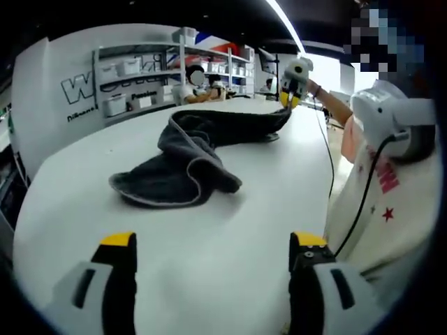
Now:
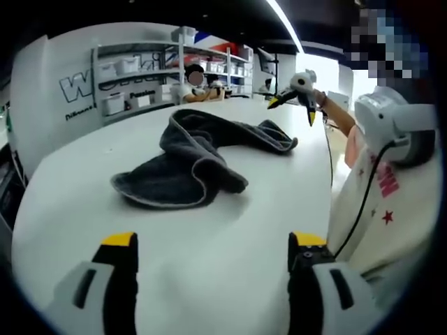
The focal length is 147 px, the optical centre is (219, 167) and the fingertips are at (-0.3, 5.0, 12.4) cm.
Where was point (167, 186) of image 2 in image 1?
[164, 185]
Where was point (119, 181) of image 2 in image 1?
[118, 180]
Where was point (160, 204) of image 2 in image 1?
[156, 203]
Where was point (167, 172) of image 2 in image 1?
[164, 171]
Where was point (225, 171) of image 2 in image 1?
[219, 171]
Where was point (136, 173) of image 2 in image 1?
[134, 173]
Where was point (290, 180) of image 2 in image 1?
[285, 179]
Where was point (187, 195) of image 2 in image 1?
[183, 194]
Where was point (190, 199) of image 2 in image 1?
[185, 198]
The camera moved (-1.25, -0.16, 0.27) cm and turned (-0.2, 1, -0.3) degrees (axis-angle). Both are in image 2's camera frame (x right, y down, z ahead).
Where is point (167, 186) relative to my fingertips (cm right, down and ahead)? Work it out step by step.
In image 1: (164, 185)
Lens distortion: small
With the camera's turn undone = (164, 185) rotated by (0.2, -1, 0.3) degrees = (161, 184)
Disparity in x = 161 − 167 = -6 px, too small to triangulate
Depth by eye ≈ 24.4 cm
Right of the camera ≈ -9.0 cm
Down from the camera ≈ 3.3 cm
Offset = (right, down, depth) − fingertips = (-9.0, 3.3, 24.4) − (-0.3, 5.0, 12.4) = (-8.7, -1.7, 12.0) cm
Would closing now pinch that exact spot? no
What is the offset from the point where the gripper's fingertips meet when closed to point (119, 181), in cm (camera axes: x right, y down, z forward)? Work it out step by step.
In image 1: (118, 180)
Lens distortion: too large to triangulate
Depth by eye ≈ 22.0 cm
Right of the camera ≈ -17.9 cm
Down from the camera ≈ 2.4 cm
Offset = (right, down, depth) − fingertips = (-17.9, 2.4, 22.0) − (-0.3, 5.0, 12.4) = (-17.6, -2.6, 9.6) cm
Would closing now pinch that exact spot? no
